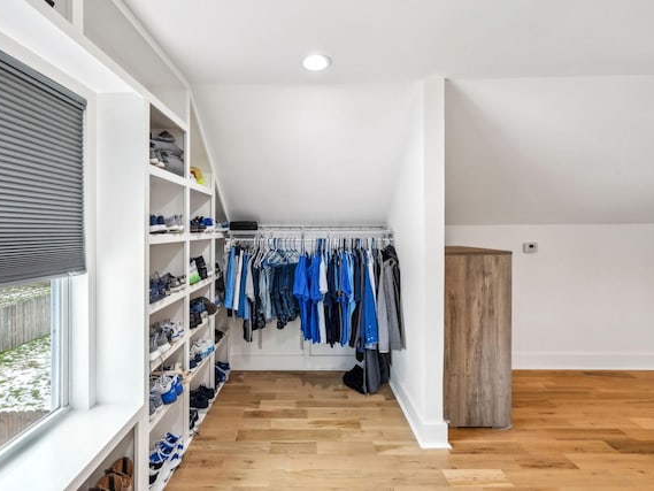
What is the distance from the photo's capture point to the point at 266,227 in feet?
10.4

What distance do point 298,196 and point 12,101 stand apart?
203 cm

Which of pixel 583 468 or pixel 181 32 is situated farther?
pixel 583 468

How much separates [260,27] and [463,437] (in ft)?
9.02

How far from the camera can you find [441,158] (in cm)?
209

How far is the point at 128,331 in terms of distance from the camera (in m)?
1.45

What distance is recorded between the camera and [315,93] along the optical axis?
2215 millimetres

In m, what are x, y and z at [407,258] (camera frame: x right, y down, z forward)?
(0.62, 0.10, 2.47)

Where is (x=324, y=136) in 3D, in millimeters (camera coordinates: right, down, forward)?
(-21, -847, 2463)

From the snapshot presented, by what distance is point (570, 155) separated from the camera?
102 inches

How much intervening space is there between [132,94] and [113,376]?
1326 millimetres

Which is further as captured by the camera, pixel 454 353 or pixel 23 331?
pixel 454 353

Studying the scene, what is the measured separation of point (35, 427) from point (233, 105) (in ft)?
6.89

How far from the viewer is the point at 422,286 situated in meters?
2.14

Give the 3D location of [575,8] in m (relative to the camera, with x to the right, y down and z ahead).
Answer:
(1.14, -1.09, 1.50)

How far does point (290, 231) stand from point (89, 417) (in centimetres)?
211

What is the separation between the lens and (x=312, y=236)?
315cm

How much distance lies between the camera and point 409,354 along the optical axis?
2435mm

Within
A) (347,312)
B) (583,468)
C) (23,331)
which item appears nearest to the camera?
(23,331)

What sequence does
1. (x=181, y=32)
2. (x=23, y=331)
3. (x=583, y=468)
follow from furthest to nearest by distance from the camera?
(x=583, y=468)
(x=181, y=32)
(x=23, y=331)

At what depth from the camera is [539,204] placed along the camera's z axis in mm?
3040

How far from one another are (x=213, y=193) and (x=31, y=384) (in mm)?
1592

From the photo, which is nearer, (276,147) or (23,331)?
(23,331)
